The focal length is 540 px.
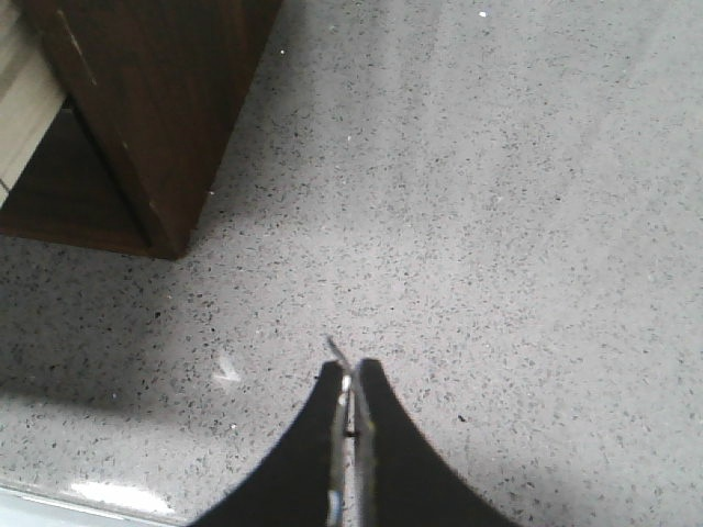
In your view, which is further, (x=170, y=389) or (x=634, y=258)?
(x=634, y=258)

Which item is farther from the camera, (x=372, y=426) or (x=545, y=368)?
(x=545, y=368)

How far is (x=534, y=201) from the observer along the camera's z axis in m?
0.328

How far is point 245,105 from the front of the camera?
14.36 inches

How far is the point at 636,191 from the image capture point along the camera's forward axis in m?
0.333

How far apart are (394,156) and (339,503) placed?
0.293m

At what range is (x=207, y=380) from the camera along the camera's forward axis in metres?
0.266

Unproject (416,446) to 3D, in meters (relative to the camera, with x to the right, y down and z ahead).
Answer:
(0.009, 0.029, 0.081)

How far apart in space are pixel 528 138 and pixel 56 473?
1.060ft

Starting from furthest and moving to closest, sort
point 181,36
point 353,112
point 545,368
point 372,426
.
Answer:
point 353,112
point 545,368
point 181,36
point 372,426

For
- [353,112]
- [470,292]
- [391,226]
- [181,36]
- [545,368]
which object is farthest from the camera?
[353,112]

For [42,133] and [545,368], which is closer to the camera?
[42,133]

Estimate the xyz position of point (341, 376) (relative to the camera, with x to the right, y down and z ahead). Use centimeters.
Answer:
(-0.3, 2.4, 10.5)

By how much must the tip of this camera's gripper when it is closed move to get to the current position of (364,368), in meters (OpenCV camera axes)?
(0.001, -0.008, -0.007)

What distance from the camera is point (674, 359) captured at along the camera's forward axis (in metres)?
0.277

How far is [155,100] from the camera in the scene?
0.775ft

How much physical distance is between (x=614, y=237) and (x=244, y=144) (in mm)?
233

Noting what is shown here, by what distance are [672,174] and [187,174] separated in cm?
29.4

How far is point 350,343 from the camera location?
278 millimetres

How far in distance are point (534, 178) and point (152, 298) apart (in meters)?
0.236

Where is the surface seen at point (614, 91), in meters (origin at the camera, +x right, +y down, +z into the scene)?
(0.182, -0.113, 0.381)

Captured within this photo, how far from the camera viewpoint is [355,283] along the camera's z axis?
0.296m

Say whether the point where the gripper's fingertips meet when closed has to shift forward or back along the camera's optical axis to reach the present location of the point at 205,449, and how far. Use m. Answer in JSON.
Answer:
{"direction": "forward", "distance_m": 0.132}

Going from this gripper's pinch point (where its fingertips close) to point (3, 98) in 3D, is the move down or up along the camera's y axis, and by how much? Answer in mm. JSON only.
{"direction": "up", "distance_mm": 81}

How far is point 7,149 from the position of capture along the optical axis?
0.181 metres

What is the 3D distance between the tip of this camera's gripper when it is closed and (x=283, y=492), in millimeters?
49

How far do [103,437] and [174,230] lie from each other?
105 millimetres
